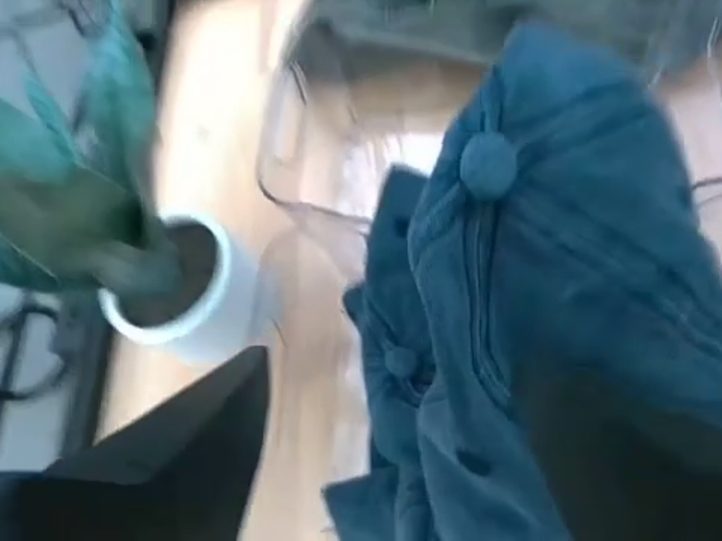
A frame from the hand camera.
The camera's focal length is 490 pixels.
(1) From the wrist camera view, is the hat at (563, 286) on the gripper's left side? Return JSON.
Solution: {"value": false}
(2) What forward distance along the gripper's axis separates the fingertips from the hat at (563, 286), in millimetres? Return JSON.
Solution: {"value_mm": 12}
